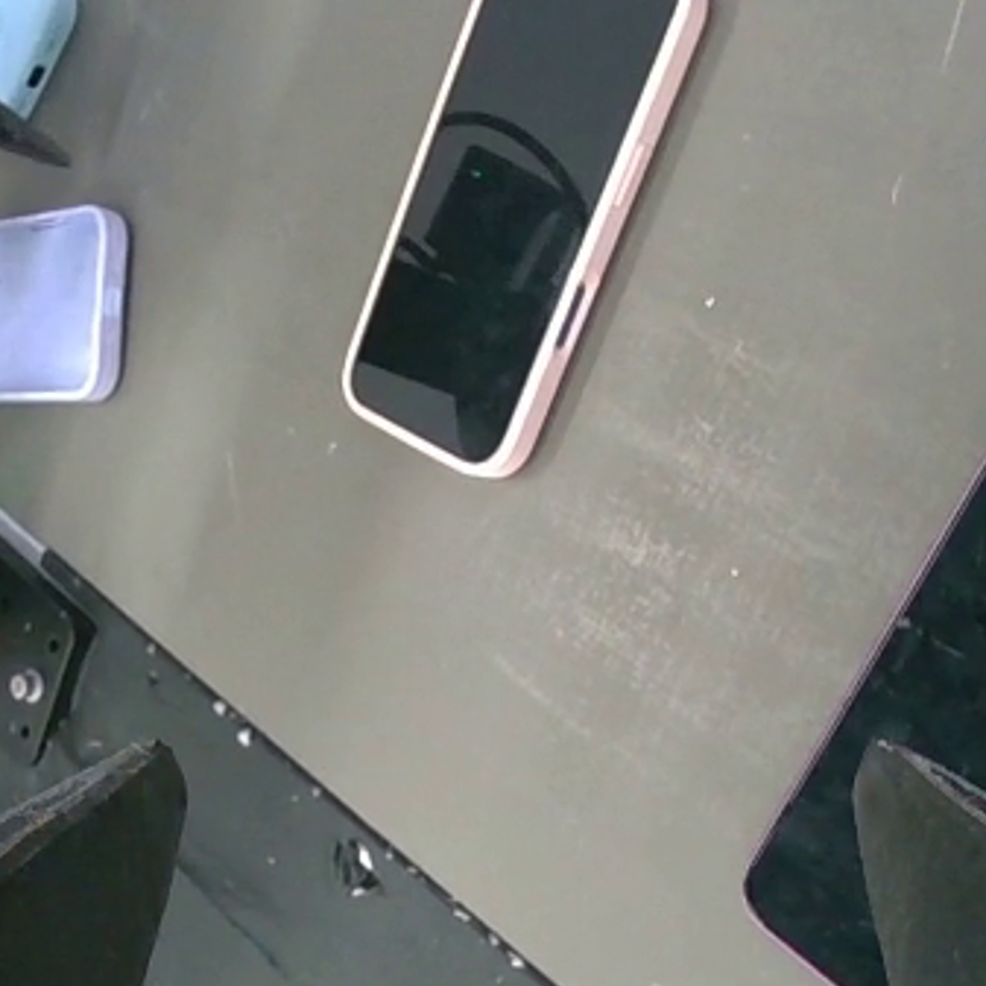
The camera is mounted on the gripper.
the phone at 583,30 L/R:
Right.
